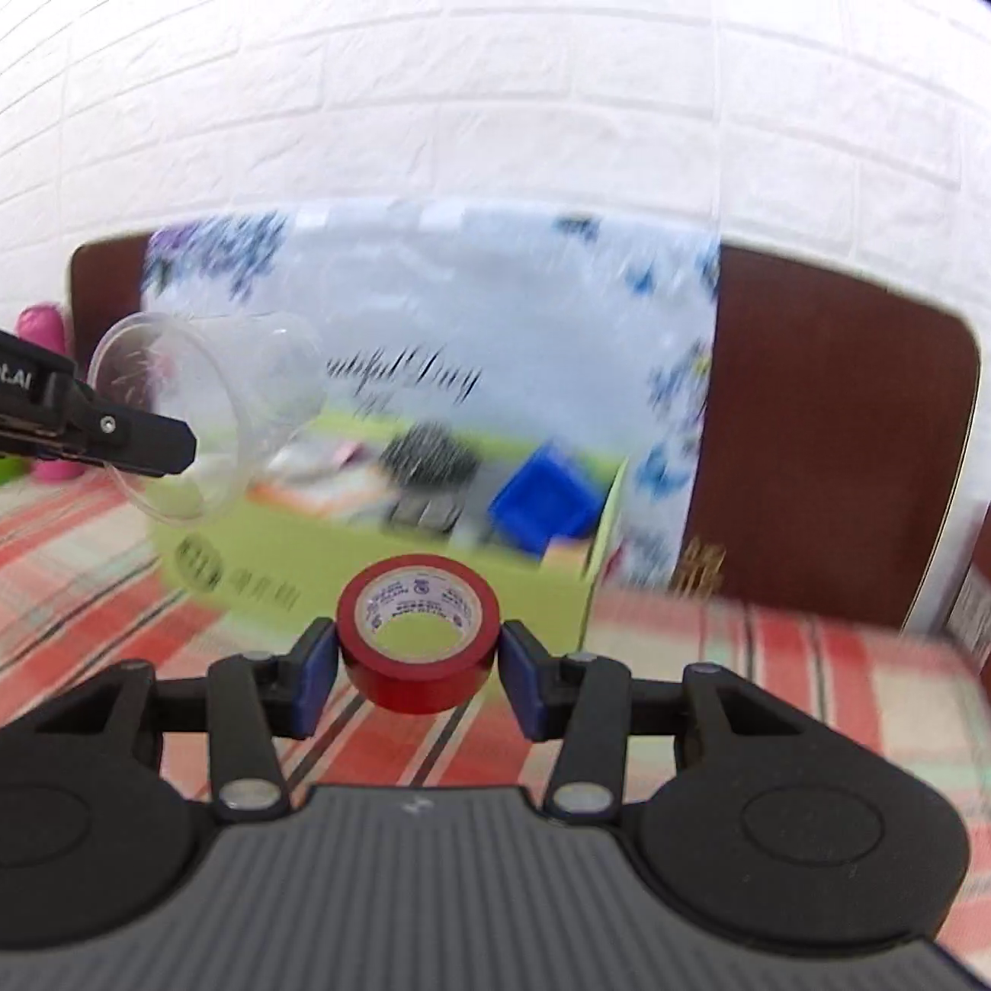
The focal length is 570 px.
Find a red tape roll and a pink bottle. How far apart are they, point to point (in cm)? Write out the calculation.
Red tape roll: pixel (412, 583), depth ≈ 13.2 cm
Pink bottle: pixel (39, 325), depth ≈ 48.5 cm
Offset in the image plane ≈ 44.4 cm
Depth offset = 48.5 - 13.2 = 35.3 cm
Total distance = sqrt(offset in the image plane^2 + depth offset^2) = sqrt(44.4^2 + 35.3^2) = 56.7 cm
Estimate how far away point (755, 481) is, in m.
0.332
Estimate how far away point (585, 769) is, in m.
0.063
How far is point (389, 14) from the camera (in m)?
0.325
